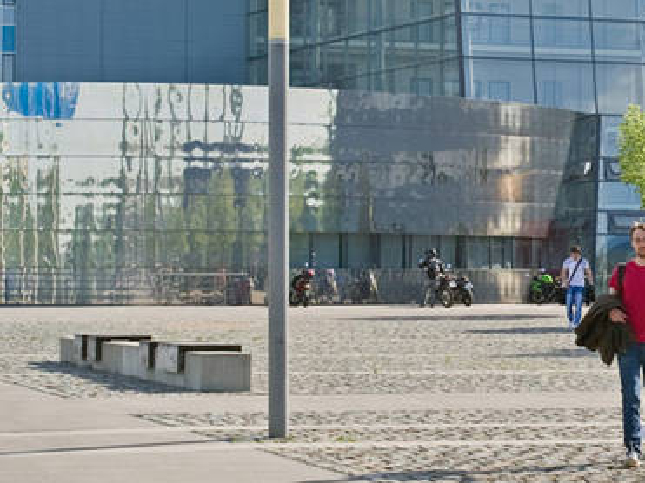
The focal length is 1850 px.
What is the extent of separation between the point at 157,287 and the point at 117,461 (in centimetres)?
4334

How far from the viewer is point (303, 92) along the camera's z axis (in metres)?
58.2

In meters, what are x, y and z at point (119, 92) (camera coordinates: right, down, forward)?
(-6.22, -4.55, 56.92)

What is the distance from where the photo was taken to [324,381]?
75.8ft

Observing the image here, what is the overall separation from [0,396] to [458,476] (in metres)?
8.31

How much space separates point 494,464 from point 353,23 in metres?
54.9

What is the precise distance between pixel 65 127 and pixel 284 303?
136 feet

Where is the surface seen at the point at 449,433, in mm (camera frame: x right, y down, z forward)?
(1109, 1677, 16200)

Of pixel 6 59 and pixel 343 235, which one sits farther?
pixel 6 59

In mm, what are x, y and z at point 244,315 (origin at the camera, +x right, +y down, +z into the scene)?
(-2011, 1901, 47909)

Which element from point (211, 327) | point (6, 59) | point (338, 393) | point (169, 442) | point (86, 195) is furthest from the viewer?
point (6, 59)

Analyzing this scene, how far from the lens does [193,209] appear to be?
5720 cm

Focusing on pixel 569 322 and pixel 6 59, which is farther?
pixel 6 59

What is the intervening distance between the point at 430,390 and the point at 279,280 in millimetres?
5989

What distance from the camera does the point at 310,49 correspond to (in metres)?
70.0

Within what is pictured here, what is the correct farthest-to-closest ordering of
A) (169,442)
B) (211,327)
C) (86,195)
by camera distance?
(86,195), (211,327), (169,442)

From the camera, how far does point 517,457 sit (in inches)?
560

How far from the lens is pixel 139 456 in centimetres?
1419

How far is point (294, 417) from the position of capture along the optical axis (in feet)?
58.2

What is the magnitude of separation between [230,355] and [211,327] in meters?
17.8

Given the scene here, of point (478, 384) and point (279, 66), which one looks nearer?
point (279, 66)

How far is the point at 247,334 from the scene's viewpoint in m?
35.7

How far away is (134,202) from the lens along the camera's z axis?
187 ft
